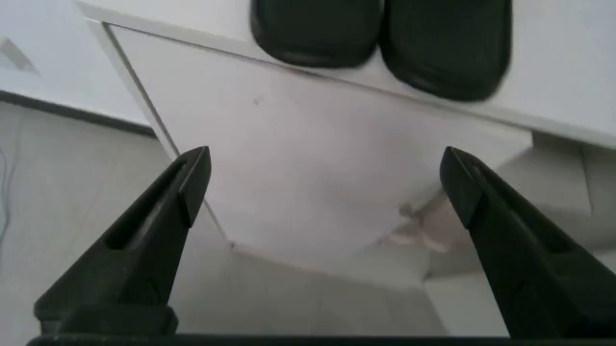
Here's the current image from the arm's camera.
what is distance of pixel (302,330) to the camera
Give it in m. A rough figure will do. Just the number.
Answer:
0.82
Estimate the camera's range to pixel (287,330). Give it in m. A rough figure will do. Just the number.
Answer:
0.81
